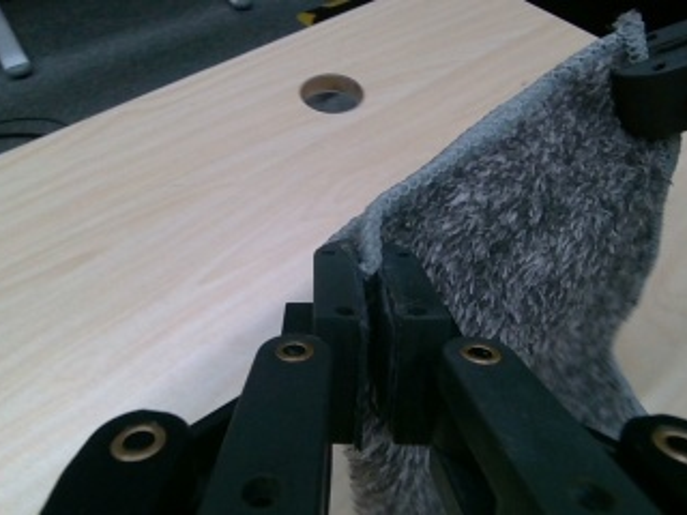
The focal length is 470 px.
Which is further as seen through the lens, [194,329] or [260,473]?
[194,329]

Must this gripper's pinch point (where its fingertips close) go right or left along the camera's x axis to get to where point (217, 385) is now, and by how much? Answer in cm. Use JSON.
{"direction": "left", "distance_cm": 6.6}

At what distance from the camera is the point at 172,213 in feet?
0.935

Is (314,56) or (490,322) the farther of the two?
(314,56)

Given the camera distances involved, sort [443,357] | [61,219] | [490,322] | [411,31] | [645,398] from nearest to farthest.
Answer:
[443,357] < [490,322] < [645,398] < [61,219] < [411,31]

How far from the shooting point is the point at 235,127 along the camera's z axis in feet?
1.095

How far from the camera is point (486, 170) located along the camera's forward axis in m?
0.106

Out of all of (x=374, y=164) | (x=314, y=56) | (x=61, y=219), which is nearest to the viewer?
(x=61, y=219)

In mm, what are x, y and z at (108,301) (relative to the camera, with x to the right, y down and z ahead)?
(-128, 24, 247)

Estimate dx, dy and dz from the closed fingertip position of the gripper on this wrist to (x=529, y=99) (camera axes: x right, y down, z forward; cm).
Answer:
(4.3, -4.8, 0.7)

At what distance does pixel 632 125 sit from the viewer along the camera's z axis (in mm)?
132

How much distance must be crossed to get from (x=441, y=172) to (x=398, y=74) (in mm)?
316

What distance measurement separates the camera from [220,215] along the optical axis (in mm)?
286

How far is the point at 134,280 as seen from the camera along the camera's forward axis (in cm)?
25.6

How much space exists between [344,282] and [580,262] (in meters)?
0.076

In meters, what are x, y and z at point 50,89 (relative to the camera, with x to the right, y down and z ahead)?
(-0.859, -0.495, 1.319)

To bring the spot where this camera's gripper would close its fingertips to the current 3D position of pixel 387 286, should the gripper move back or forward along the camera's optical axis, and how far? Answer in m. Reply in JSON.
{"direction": "back", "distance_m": 0.028}

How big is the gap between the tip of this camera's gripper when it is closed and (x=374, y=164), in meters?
0.222

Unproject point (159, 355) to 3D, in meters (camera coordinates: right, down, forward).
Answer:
(-0.094, 0.050, 0.233)

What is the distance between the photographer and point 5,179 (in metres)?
0.290

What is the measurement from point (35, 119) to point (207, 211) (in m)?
1.275

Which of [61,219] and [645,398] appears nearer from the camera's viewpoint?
[645,398]

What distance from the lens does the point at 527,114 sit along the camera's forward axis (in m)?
0.118

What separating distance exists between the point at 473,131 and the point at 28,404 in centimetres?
23.0

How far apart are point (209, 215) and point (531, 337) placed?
0.213m

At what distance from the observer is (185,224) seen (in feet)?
0.921

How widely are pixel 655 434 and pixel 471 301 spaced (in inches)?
1.92
